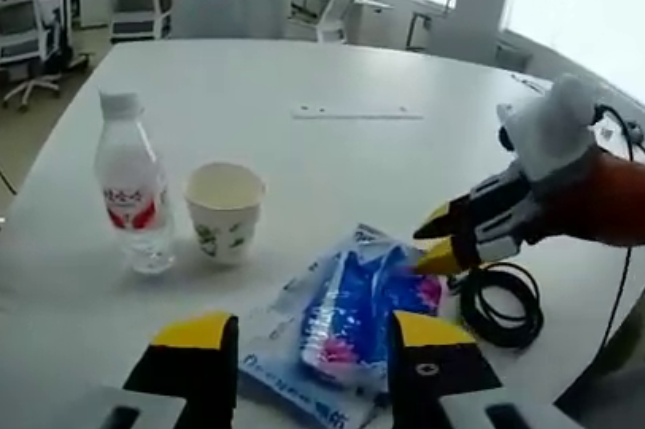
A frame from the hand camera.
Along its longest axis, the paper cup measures 9 cm.
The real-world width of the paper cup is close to 6 cm.
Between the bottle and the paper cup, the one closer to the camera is the bottle.
